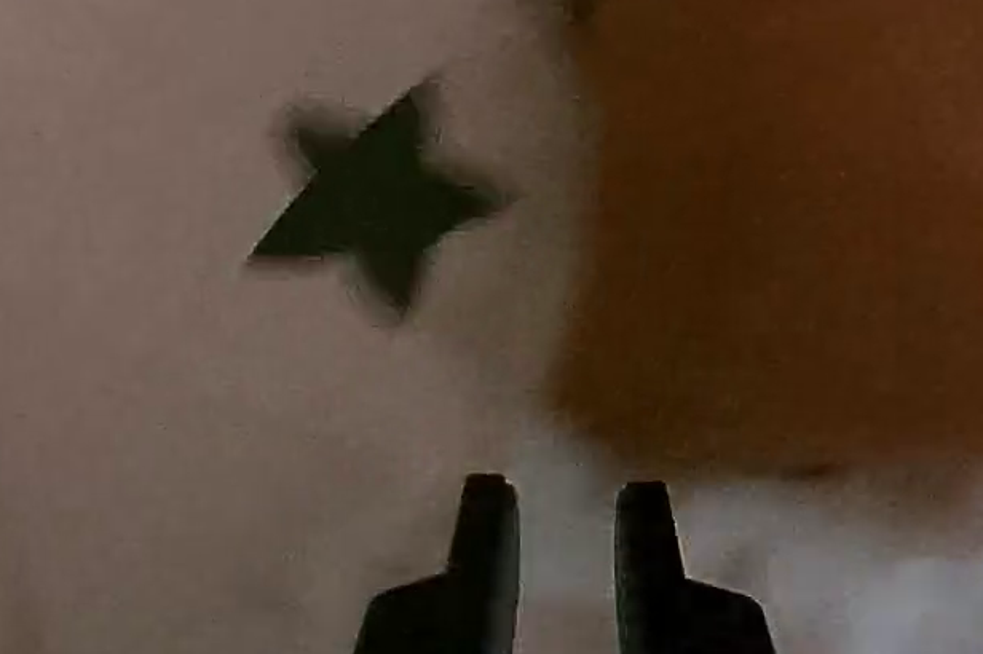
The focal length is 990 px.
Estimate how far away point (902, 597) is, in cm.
15.9
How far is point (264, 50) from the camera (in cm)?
16.7
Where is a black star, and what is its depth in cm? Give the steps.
Position in the image: (375, 206)
Edge pixels: (294, 157), (472, 222)
Size in the image = √((472 − 294)² + (222 − 157)²) = 189 px
Actual size ≈ 3.2 cm
Distance from the camera = focal length × actual size ÷ size in the image = 990 × 3.2 ÷ 189 = 16.8 cm
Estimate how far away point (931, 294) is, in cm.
14.9
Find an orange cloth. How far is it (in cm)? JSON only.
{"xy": [926, 15], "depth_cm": 16.4}
